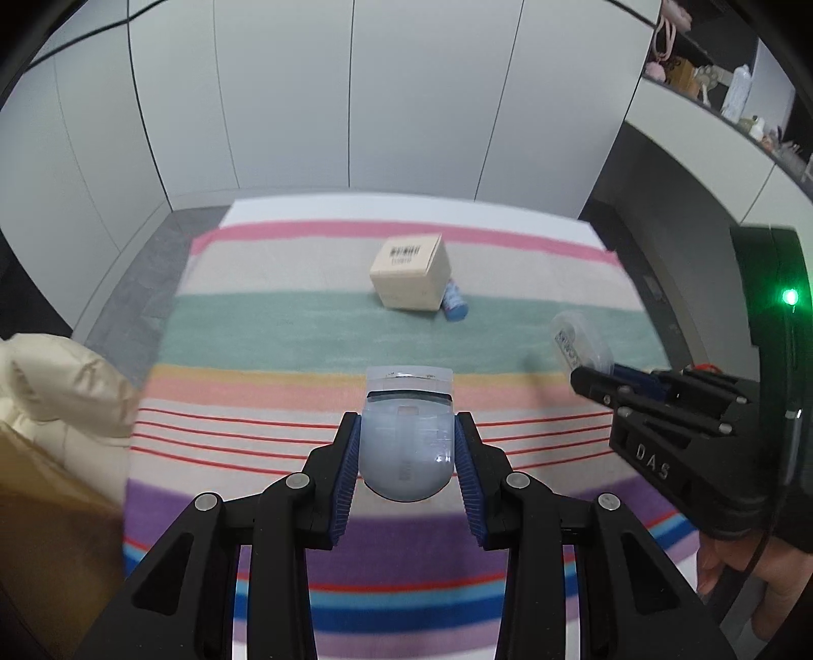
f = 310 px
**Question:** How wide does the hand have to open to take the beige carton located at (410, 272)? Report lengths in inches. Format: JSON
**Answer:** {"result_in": 2.7}

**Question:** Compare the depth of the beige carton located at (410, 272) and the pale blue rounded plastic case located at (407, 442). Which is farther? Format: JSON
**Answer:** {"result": "beige carton"}

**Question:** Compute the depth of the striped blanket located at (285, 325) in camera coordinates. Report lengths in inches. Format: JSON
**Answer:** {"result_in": 10.1}

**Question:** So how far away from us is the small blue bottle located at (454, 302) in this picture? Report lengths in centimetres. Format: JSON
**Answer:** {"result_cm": 26.3}

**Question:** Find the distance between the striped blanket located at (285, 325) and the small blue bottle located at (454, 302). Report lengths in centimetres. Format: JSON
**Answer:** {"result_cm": 14.7}

